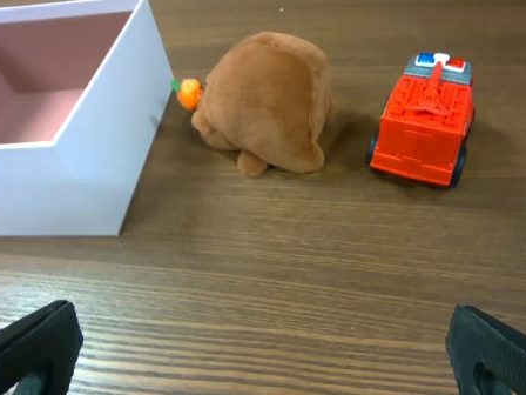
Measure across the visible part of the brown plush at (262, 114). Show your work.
Actual size: about 10.7 cm
Edge pixels: (250, 176), (278, 33)
Size in pixels = sqrt((278 - 250)^2 + (176 - 33)^2) = 146 px
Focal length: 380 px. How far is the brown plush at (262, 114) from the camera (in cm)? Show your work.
Distance from the camera = focal length * actual size / size in pixels = 380 * 10.7 / 146 = 27.8 cm
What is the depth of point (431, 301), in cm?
21.9
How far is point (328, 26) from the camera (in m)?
0.440
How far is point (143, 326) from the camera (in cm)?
23.0
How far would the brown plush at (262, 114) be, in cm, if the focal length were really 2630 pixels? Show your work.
Distance from the camera = focal length * actual size / size in pixels = 2630 * 10.7 / 146 = 192.7 cm
